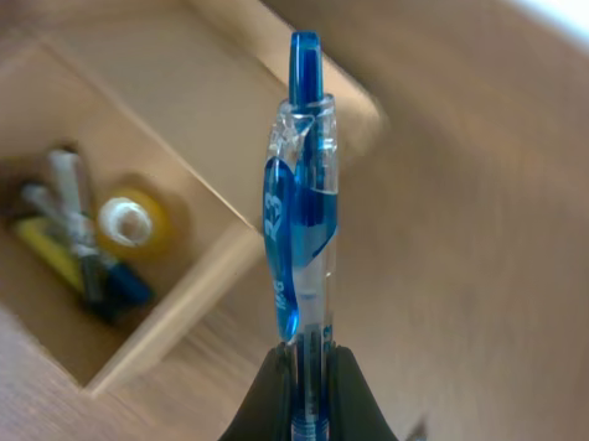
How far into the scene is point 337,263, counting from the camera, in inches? 13.3 inches
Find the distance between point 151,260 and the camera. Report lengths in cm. 34.0 centimeters
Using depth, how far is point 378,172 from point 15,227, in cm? 30.2 centimeters
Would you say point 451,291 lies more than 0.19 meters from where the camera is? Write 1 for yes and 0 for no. 1
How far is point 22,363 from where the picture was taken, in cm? 33.3 centimeters
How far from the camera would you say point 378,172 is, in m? 0.347 meters
